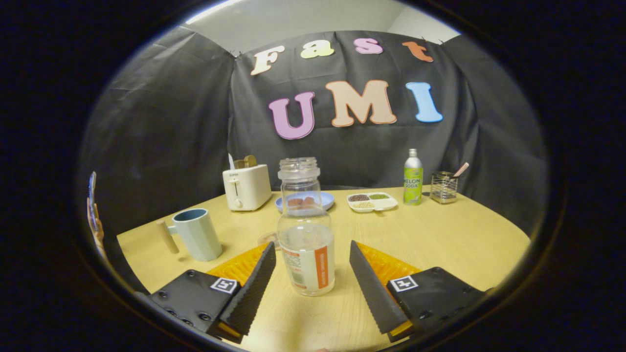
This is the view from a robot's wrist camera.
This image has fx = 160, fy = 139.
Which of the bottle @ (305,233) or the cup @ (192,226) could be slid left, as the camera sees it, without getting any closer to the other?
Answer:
The cup.
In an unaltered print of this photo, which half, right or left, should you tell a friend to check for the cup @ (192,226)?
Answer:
Left.
